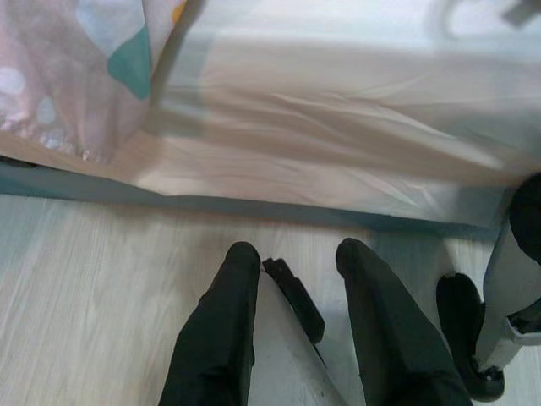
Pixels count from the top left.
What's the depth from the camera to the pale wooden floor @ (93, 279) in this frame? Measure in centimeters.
~59.0 cm
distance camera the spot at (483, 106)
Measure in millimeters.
~221 mm
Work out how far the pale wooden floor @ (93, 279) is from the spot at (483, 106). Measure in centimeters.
~61.1 cm
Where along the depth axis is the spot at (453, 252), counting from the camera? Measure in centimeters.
~56.1 cm
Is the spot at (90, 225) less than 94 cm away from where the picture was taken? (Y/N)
Y
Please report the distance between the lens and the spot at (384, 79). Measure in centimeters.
~21.7 cm
